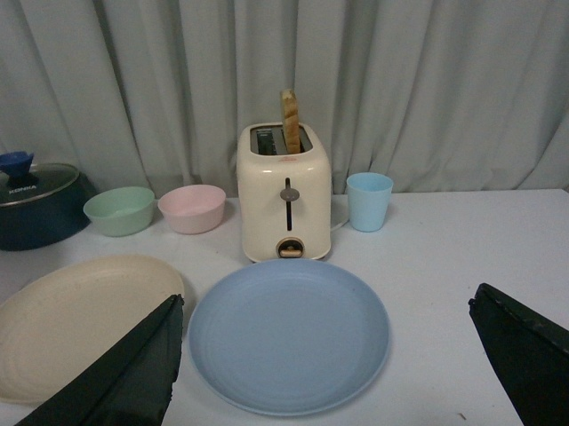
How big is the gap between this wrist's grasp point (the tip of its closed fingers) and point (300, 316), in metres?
0.35

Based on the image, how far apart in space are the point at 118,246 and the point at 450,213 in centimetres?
58.9

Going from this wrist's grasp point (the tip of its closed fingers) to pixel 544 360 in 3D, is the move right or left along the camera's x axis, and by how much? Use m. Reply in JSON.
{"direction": "right", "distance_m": 0.048}

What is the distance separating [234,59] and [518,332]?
0.59 meters

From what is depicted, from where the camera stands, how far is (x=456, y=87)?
1.992ft

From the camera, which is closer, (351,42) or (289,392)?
(289,392)

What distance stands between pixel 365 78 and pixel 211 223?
14.12 inches

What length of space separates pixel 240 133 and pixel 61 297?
37.6cm

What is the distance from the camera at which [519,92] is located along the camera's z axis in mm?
613

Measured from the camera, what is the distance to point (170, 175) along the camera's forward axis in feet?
2.27

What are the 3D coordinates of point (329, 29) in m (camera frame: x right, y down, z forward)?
(0.067, -0.285, 0.533)

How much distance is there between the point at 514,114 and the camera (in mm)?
633

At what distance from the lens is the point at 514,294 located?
471 mm

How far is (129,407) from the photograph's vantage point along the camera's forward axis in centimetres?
7.2

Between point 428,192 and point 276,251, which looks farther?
point 428,192

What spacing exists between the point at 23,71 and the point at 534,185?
971 millimetres

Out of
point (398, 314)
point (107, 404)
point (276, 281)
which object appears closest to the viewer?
point (107, 404)

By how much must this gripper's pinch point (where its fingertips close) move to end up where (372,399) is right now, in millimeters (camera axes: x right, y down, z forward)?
(79, 157, 245)

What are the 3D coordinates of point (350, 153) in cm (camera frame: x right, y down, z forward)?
(12.4, -12.2, 66.9)

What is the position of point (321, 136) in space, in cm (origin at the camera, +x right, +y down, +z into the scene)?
(6.5, -14.4, 62.7)

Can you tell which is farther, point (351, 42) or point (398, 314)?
point (351, 42)

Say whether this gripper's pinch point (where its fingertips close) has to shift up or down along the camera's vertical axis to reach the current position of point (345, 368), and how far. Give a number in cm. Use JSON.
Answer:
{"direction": "down", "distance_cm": 13.6}

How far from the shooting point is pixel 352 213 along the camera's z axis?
1.986 feet

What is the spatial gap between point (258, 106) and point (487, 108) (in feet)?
1.34

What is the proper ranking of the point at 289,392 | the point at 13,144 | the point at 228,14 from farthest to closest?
1. the point at 13,144
2. the point at 228,14
3. the point at 289,392

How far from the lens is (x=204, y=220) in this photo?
60.3cm

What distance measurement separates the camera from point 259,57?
1.862 feet
